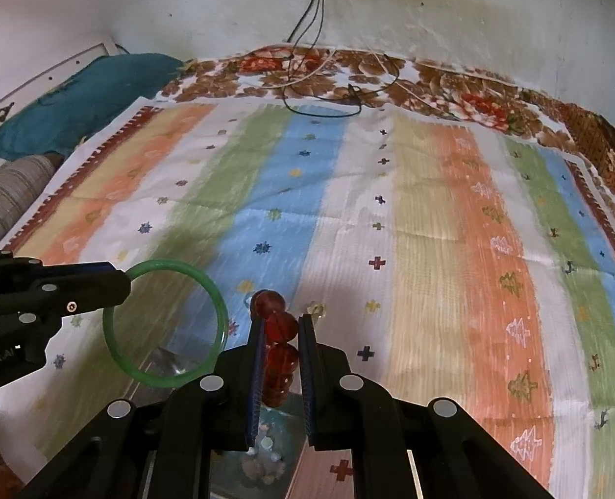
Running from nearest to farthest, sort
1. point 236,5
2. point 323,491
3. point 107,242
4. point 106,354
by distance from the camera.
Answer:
point 323,491
point 106,354
point 107,242
point 236,5

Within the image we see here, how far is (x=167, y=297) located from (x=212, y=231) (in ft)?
0.38

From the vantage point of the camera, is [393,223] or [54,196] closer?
[393,223]

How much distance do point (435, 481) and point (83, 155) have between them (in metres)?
0.84

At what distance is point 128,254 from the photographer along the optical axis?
1.201ft

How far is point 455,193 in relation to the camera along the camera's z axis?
0.45m

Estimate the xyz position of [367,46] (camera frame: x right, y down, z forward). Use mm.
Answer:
(204, -646, 792)

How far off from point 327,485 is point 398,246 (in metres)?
0.28

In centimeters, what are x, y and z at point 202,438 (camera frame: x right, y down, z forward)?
(-2.4, 4.5, 5.8)

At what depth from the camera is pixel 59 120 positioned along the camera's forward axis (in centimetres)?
54.5

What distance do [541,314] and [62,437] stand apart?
57.4cm

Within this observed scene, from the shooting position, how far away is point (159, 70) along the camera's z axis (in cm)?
79.0

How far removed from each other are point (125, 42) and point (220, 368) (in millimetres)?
1398

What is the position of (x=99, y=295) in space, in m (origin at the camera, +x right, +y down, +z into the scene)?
(-0.095, 0.021, 0.114)

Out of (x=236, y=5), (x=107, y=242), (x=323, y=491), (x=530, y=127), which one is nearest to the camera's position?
(x=323, y=491)

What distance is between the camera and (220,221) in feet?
1.35

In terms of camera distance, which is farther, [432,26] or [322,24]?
[322,24]

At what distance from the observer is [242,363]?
89 mm

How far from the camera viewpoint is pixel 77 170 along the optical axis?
546 mm

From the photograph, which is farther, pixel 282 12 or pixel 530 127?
pixel 282 12

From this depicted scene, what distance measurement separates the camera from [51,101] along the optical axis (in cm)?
56.8

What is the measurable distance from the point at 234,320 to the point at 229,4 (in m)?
1.03

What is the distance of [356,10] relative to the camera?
0.71 meters
